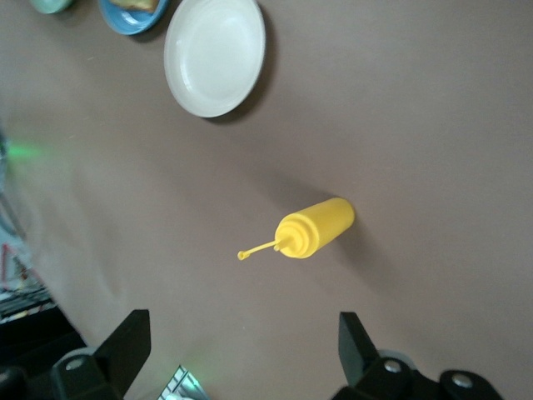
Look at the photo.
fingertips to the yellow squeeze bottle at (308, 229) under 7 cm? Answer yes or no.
no
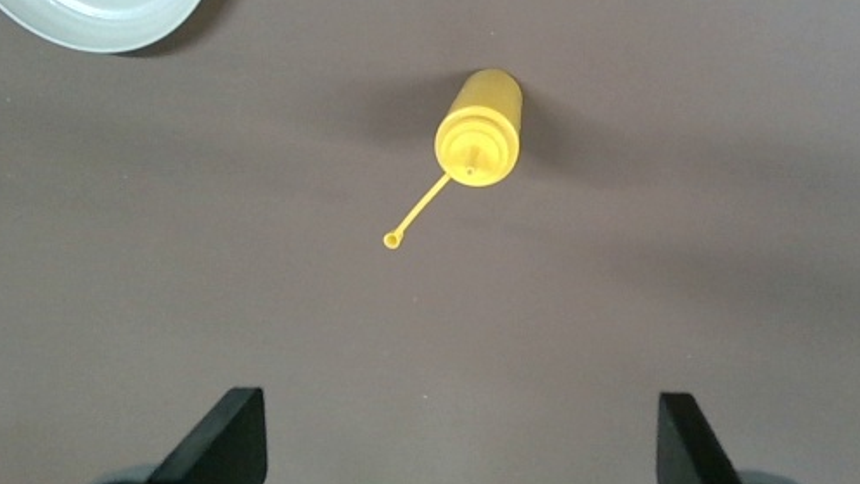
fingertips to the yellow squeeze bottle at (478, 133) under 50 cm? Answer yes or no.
yes
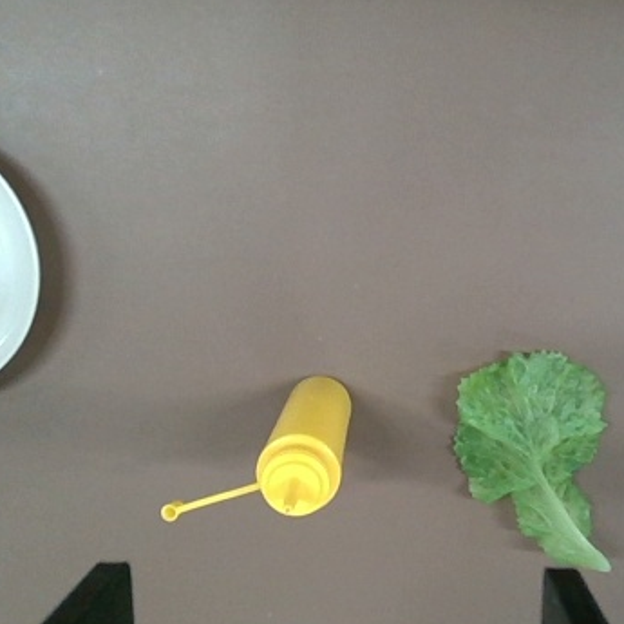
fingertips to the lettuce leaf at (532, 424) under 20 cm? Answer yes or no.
no
